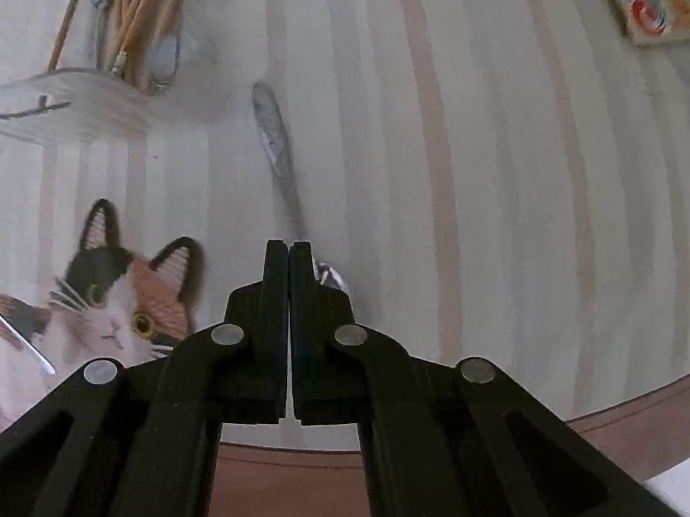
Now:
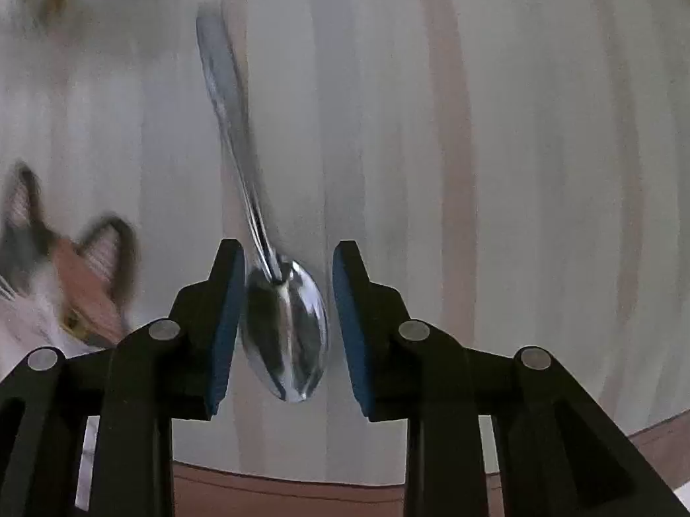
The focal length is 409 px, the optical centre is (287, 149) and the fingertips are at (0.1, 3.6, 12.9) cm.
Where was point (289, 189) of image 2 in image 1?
[322, 215]
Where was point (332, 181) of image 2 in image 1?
[353, 208]
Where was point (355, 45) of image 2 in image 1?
[366, 107]
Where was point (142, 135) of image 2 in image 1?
[208, 175]
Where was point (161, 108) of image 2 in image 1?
[224, 155]
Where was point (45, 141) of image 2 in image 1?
[122, 181]
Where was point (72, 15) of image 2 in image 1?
[146, 80]
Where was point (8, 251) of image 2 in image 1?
[85, 271]
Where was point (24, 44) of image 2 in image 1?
[101, 102]
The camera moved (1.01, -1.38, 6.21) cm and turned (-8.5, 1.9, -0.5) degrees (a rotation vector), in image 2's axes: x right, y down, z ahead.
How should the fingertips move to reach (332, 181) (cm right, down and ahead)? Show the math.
Same point in image 1: (353, 208)
Lens distortion: small
Corrected for the turn = (353, 208) rotated by (8.5, -1.9, 0.5) degrees = (338, 147)
Parallax in y = 147 − 181 = -34 px
Pixels from centre = 147 − 149 = -2 px
Depth = (focal length × move down − pixels from centre × move ahead) / parallax = (409 × (-1.38) − (-2) × 6.21) / (-34) = (-564.42 − (-12.42)) / (-34) = -552 / (-34) = 16.2 cm
Right of the camera = (x − centre x) × depth / focal length = (332 − 287) × 16.2 / 409 = 1.8 cm
Down from the camera = (y − centre y) × depth / focal length = (181 − 149) × 16.2 / 409 = 1.3 cm
Offset = (right, down, depth) − fingertips = (1.8, 1.3, 16.2) − (0.1, 3.6, 12.9) = (1.7, -2.3, 3.3) cm
Between the fingers? no
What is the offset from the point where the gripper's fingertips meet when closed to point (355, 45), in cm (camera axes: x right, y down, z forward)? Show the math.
Same point in image 1: (366, 107)
Lens distortion: small
Corrected for the turn = (366, 107) rotated by (8.5, -1.9, 0.5) degrees = (355, 45)
Parallax in x = 355 − 355 = 0 px, too small to triangulate
Depth by eye ≈ 15.6 cm
Right of the camera ≈ 2.7 cm
Down from the camera ≈ -4.1 cm
Offset = (right, down, depth) − fingertips = (2.7, -4.1, 15.6) − (0.1, 3.6, 12.9) = (2.6, -7.7, 2.7) cm
Between the fingers? no
